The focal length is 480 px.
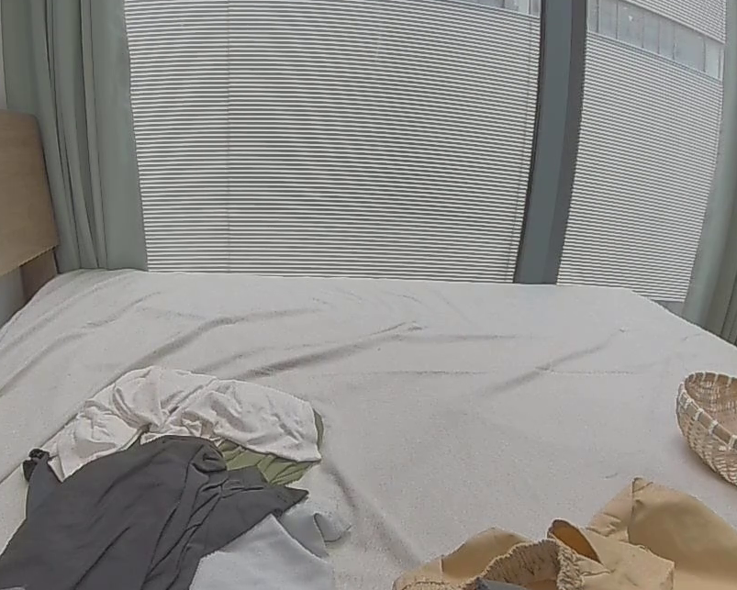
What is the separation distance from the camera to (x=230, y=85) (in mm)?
1366

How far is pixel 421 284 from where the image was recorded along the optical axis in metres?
1.452

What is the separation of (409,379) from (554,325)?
0.563 m

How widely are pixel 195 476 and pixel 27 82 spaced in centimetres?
125.5

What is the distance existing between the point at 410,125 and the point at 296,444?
1248mm

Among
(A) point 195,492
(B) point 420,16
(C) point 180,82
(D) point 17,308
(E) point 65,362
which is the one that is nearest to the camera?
(A) point 195,492

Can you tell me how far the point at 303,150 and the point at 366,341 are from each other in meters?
0.786

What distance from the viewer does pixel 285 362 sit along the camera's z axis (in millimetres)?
801

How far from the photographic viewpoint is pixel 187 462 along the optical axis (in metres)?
0.452

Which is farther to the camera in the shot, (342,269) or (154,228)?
(342,269)

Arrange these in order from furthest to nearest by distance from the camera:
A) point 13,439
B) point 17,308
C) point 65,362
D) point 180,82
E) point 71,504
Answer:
point 180,82 > point 17,308 > point 65,362 > point 13,439 > point 71,504

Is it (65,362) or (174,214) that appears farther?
(174,214)

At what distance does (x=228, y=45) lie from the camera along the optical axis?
52.50 inches

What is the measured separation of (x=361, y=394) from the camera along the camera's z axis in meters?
0.740

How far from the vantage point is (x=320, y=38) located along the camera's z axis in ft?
4.614

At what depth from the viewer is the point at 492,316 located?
1.210 metres

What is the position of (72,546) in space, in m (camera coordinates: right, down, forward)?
(-0.240, 0.211, 0.310)

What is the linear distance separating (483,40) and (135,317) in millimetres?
1406

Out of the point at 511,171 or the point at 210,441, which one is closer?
the point at 210,441

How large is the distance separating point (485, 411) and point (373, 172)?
3.317 feet

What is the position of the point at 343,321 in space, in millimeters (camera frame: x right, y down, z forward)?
(-52, 57, 1046)

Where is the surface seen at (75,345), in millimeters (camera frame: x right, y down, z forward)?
(-533, 84, 761)

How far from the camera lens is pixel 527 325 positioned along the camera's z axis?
1.176 meters
